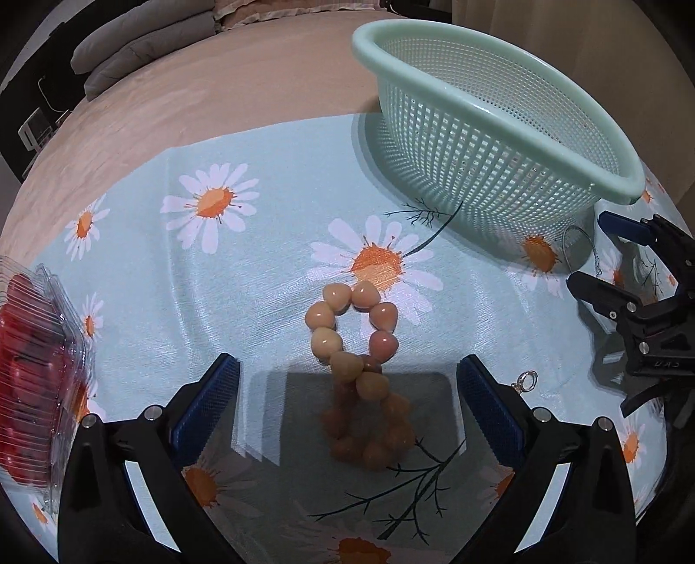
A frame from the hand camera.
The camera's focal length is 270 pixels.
Q: Let me know how far beyond the basket @ (495, 121) the pink bed @ (208, 87) sits along the viewing direction.
A: The gap is 15.8cm.
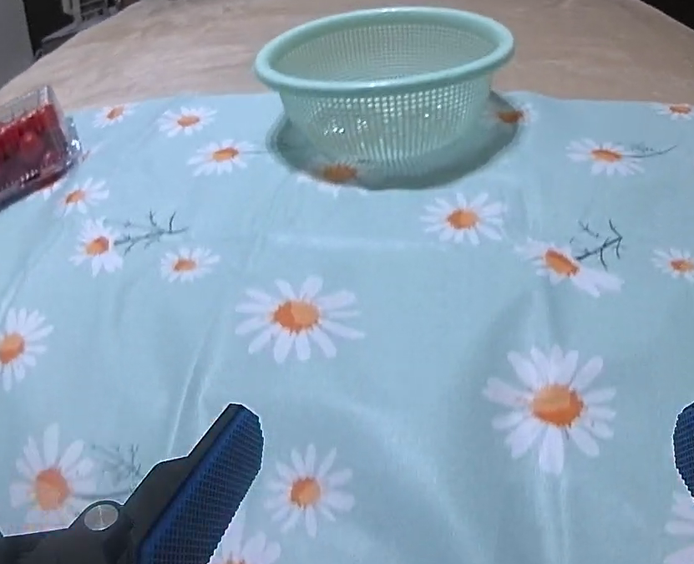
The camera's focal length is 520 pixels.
Q: Let me know how far beyond the point at (452, 256) the point at (556, 28) sits along the viewing direction.
A: The gap is 37.7cm.
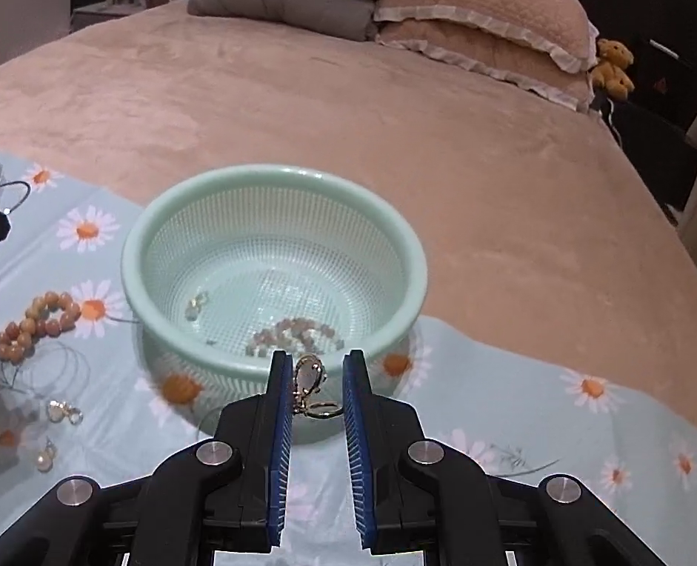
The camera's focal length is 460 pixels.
Q: Let me know how far beyond the point at (229, 254) the point at (438, 184) sits along the viewing direction.
A: The gap is 18.6cm.
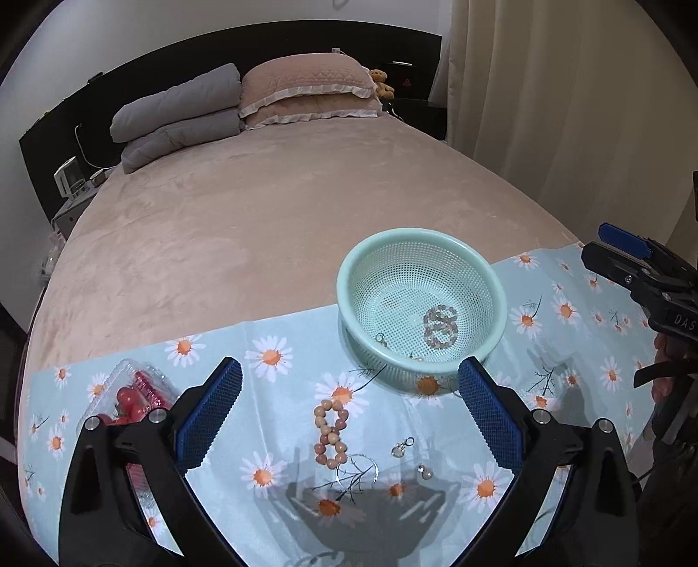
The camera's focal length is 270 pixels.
Q: Let me know how far beyond the daisy cloth @ (271, 332) the point at (521, 194) sits along the viewing direction.
A: The gap is 33.8cm.
